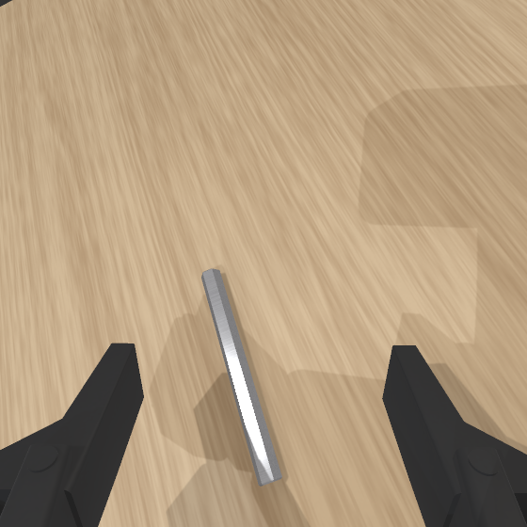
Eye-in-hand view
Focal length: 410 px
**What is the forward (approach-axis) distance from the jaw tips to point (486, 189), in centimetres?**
5 cm.

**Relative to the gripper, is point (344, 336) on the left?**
No.

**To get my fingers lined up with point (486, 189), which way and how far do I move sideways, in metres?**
0.07 m to the right.

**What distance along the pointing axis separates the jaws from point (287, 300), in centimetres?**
3 cm.

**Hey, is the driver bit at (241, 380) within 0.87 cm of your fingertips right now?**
No.

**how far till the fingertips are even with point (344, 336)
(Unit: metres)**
0.02 m.

